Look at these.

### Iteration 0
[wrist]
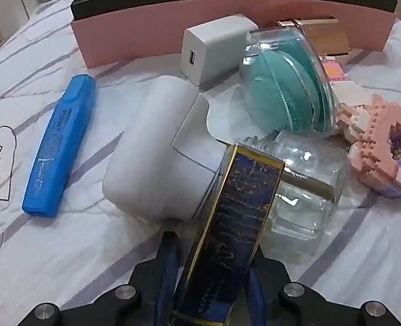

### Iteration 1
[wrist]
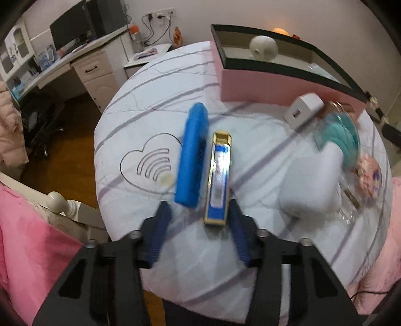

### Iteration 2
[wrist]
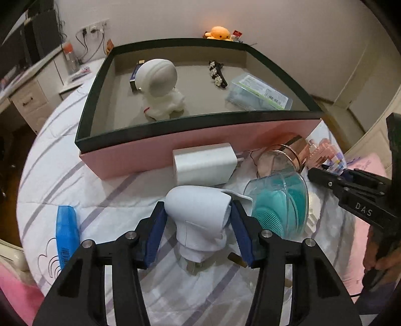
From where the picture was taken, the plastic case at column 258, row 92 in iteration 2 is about 17.5 centimeters away.

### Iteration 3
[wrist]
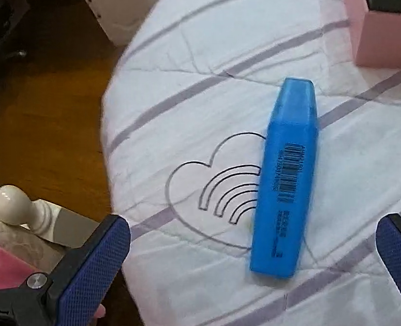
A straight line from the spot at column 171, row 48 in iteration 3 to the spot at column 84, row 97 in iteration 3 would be 114.8 centimeters long.
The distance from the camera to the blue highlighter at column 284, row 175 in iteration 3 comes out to 13.4 centimeters.
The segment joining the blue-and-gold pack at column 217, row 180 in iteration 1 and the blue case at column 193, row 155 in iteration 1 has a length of 2.6 centimeters.
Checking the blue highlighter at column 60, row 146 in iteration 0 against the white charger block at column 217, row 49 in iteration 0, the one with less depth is the blue highlighter.
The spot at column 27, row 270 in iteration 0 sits 11.2 centimeters from the camera.
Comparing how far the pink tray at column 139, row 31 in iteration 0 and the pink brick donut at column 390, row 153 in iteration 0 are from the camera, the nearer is the pink brick donut.
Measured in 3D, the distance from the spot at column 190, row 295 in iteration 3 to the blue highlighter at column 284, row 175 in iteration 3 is 7.4 centimeters.
